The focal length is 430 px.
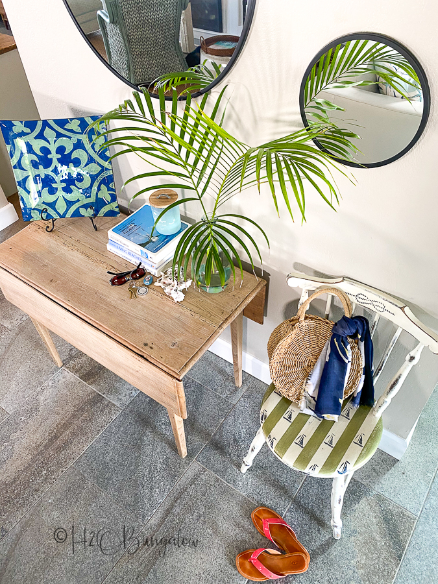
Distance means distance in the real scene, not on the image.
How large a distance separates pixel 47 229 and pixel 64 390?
0.77 m

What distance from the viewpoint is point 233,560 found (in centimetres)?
152

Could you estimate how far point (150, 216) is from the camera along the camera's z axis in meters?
1.67

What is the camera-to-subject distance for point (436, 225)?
3.69 feet

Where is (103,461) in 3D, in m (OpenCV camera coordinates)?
(-0.48, 0.70, 1.77)

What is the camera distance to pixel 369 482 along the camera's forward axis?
170 cm

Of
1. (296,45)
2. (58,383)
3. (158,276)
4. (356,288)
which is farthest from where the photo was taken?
(58,383)

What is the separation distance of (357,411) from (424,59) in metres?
1.05

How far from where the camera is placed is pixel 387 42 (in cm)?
94

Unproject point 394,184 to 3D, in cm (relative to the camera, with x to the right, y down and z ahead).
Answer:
(46, -28, 112)

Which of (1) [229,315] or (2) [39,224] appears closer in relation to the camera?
(1) [229,315]

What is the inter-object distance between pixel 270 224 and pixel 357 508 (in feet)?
3.70

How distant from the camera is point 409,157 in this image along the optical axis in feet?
3.46

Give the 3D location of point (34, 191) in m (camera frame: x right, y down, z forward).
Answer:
(-0.74, -0.40, 1.72)

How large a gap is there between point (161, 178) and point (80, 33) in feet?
1.80

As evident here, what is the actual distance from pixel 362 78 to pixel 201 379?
4.76 feet

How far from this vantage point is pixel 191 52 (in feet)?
4.05

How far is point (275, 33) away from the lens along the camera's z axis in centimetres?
108

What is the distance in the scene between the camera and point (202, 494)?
1685 mm

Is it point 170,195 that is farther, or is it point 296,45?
point 170,195

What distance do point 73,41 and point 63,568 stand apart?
1.87m

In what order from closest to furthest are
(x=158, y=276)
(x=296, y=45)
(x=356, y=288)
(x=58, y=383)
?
(x=296, y=45), (x=356, y=288), (x=158, y=276), (x=58, y=383)

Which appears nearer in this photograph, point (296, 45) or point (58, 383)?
point (296, 45)
